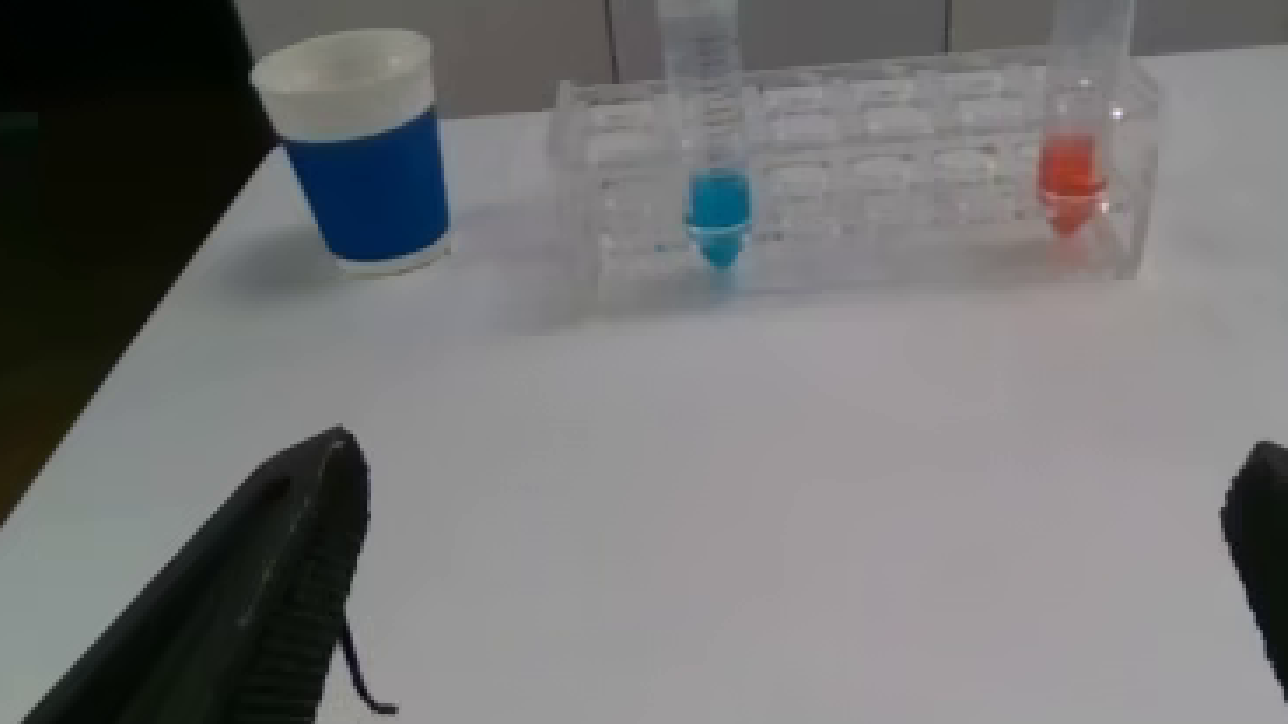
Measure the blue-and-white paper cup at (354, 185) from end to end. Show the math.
Physical size ≈ 10.7 cm
Endpoints: (338, 32), (364, 272)
Size in the image = √((364 − 338)² + (272 − 32)²) = 241 px
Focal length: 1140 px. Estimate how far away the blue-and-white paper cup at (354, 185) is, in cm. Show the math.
Distance from the camera = focal length × physical size / size in the image = 1140 × 10.7 / 241 = 50.6 cm
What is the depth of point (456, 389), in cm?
44.7
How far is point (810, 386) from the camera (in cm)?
42.5
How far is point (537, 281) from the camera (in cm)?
50.6
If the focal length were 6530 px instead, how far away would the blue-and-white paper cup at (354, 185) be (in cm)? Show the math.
Distance from the camera = focal length × physical size / size in the image = 6530 × 10.7 / 241 = 289.9 cm
